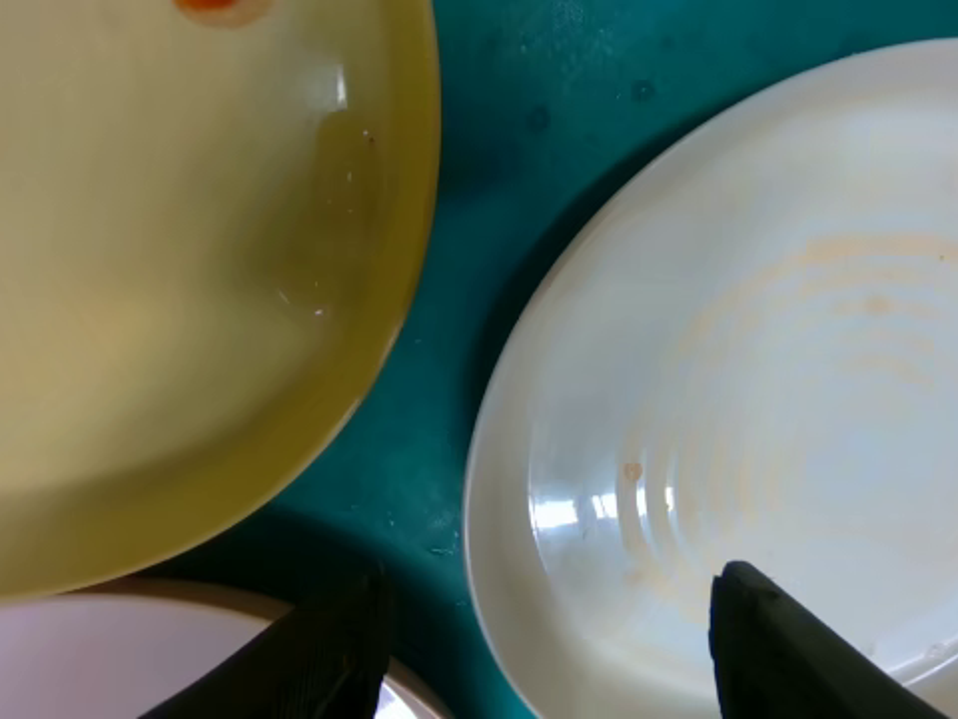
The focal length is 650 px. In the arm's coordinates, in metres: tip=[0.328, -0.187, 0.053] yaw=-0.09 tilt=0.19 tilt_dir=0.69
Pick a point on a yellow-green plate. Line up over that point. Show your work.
Yellow-green plate: at (114, 300)
Spot straight below the gripper: (518, 446)
Gap right in the picture ≈ -0.076 m
Gap up in the picture ≈ 0.033 m
Picture right, in the arm's axes = (cos(yaw), sin(yaw)) = (cos(-0.09), sin(-0.09)) = (0.996, -0.090)
Picture up, in the arm's axes = (-sin(yaw), cos(yaw)) = (0.090, 0.996)
Move = gap right × picture right + gap up × picture up = -0.076 × (0.996, -0.090) + 0.033 × (0.090, 0.996) = (-0.073, 0.040) m
Target = tip + move = (0.328, -0.187) + (-0.073, 0.040) = (0.255, -0.147) m
Distance to move = √((-0.073)² + 0.040²) = 0.083 m
Lined up to begin with (within 0.02 m)? 0.083 ≥ 0.02, so no
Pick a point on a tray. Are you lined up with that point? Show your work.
Tray: at (495, 222)
Spot straight below the gripper: (518, 446)
Gap right in the picture ≈ -0.003 m
Gap up in the picture ≈ 0.047 m
Picture right, in the arm's axes = (cos(yaw), sin(yaw)) = (cos(-0.09), sin(-0.09)) = (0.996, -0.090)
Picture up, in the arm's axes = (-sin(yaw), cos(yaw)) = (0.090, 0.996)
Move = gap right × picture right + gap up × picture up = -0.003 × (0.996, -0.090) + 0.047 × (0.090, 0.996) = (0.001, 0.047) m
Target = tip + move = (0.328, -0.187) + (0.001, 0.047) = (0.329, -0.140) m
Distance to move = √(0.001² + 0.047²) = 0.047 m
Lined up (within 0.02 m)? 0.047 ≥ 0.02, so no
